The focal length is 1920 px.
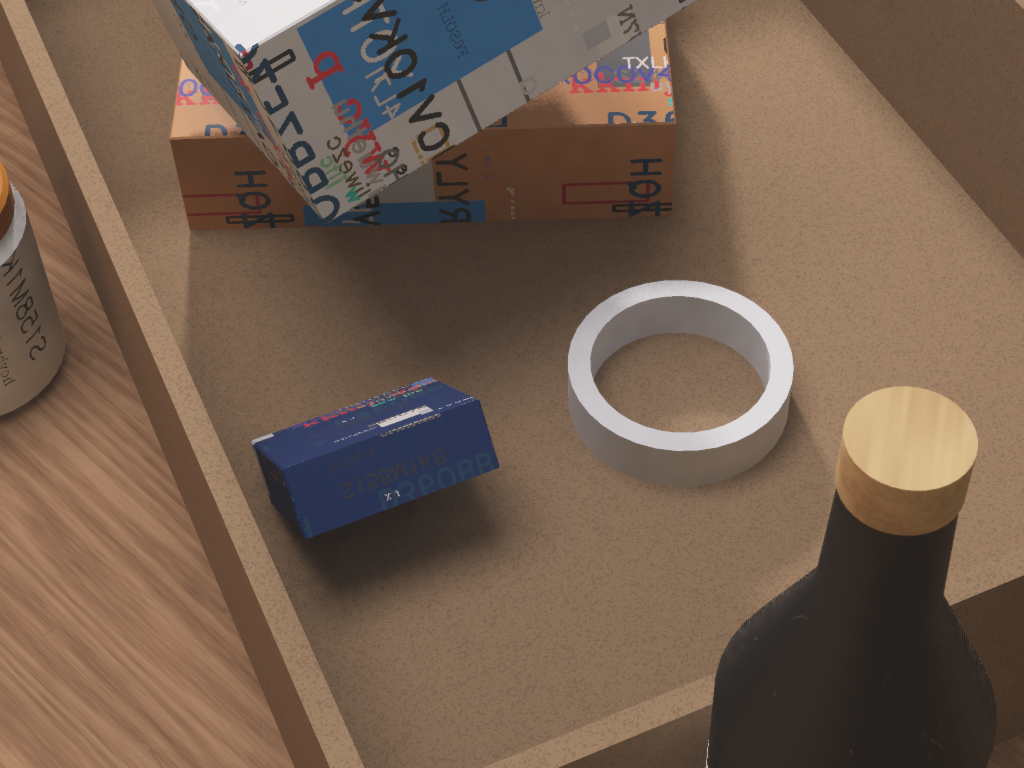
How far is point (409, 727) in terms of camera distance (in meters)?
0.73

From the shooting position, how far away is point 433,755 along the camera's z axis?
719 mm

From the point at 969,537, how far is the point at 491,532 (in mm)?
193

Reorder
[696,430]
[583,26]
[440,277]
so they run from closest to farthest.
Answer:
[583,26] < [696,430] < [440,277]

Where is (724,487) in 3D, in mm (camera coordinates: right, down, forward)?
(88, 43, 795)

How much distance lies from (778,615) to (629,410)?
329mm

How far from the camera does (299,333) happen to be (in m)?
0.86

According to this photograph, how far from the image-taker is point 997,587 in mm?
622

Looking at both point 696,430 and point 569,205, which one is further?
point 569,205

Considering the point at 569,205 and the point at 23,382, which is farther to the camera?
the point at 569,205

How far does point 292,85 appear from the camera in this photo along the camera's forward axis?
27.48 inches

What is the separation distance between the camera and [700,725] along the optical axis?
60.3cm

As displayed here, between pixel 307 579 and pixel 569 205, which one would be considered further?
pixel 569 205

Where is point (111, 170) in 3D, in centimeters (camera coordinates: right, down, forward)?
(-19.4, -10.3, 92.8)

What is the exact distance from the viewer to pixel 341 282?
87.6 centimetres

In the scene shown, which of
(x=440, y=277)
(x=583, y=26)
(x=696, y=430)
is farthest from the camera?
(x=440, y=277)

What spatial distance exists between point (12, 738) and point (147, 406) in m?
0.15

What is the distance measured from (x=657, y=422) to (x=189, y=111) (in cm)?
25.4

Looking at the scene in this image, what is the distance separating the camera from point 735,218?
89.6 centimetres

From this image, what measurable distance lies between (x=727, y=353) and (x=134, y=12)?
38.0cm

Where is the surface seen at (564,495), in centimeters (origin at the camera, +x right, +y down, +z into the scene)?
(2.2, 4.6, 79.5)

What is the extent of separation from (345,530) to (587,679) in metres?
0.12

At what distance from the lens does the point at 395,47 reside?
0.71 metres
